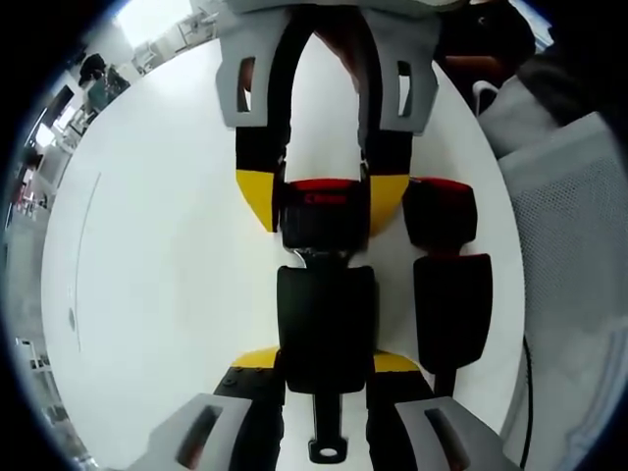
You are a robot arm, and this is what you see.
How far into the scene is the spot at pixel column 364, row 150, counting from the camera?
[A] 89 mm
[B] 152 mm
[A]
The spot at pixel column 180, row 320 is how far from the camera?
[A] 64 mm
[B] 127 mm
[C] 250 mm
[B]
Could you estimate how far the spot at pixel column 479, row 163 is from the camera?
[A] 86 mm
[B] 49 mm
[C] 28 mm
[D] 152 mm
[D]
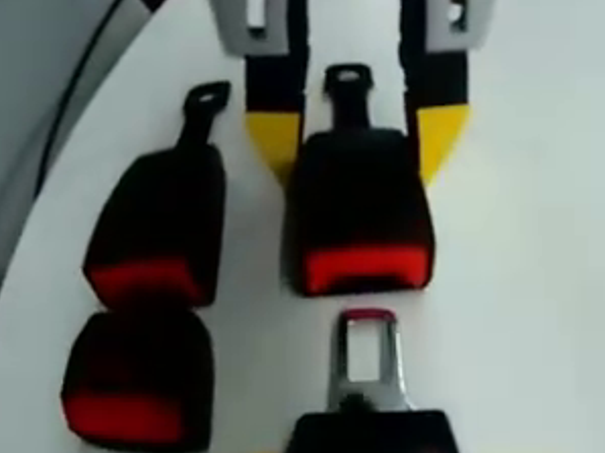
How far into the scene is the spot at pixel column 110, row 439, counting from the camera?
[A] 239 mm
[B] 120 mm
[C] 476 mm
[B]
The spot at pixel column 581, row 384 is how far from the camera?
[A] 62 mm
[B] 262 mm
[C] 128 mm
[C]
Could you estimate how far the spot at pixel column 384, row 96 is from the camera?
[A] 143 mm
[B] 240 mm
[B]
